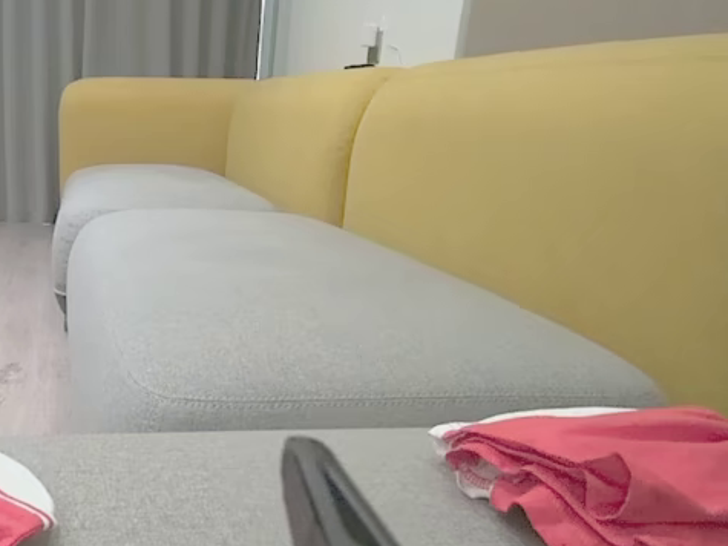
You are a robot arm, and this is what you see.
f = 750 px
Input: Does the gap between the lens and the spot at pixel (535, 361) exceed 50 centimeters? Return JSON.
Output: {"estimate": true}
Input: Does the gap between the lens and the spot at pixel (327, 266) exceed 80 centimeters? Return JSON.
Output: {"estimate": true}
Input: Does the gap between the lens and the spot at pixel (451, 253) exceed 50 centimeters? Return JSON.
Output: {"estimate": true}
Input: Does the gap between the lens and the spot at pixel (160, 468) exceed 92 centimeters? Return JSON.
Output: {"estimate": false}
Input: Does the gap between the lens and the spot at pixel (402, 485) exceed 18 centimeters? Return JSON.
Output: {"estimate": true}
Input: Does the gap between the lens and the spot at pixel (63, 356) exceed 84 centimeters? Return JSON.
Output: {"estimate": true}
